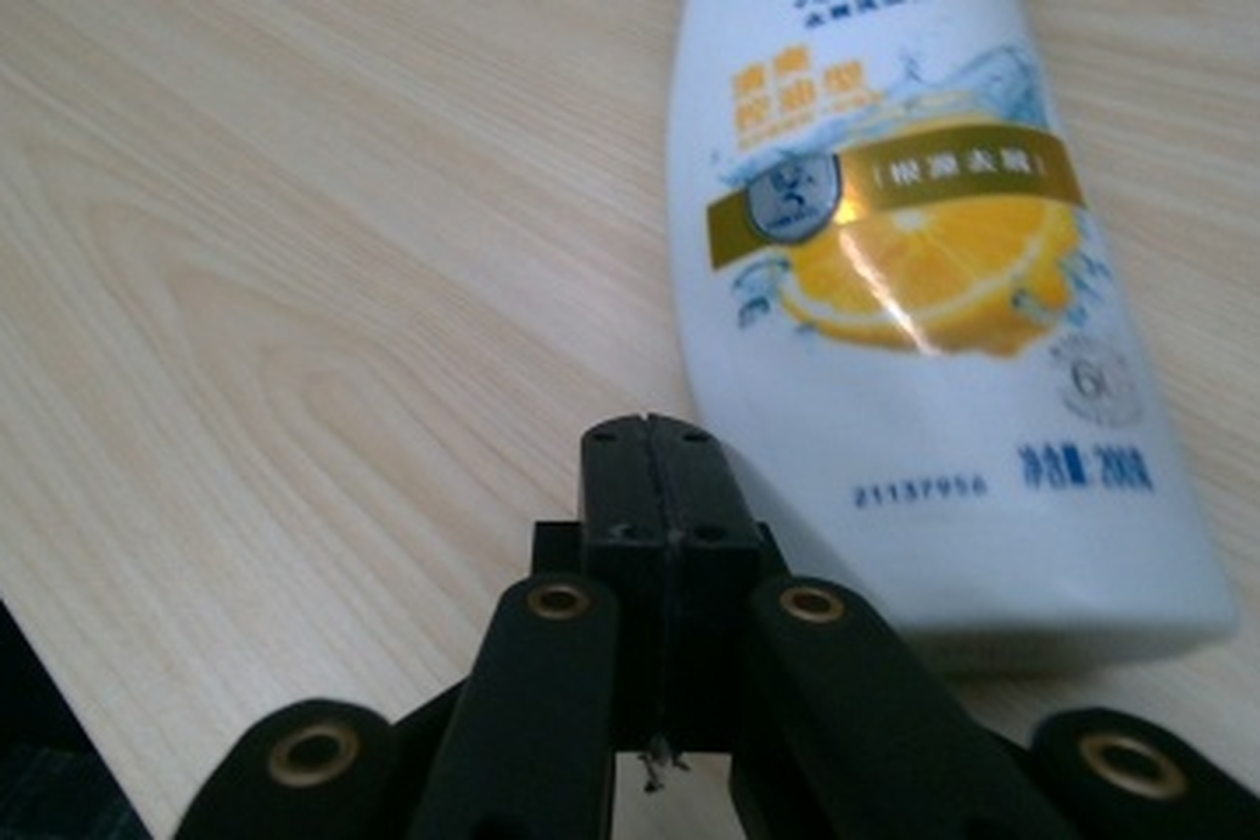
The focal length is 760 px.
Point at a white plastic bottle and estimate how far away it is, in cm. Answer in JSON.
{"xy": [950, 351], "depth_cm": 9.6}
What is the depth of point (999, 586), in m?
0.09
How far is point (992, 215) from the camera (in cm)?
10.0
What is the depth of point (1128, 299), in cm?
12.7
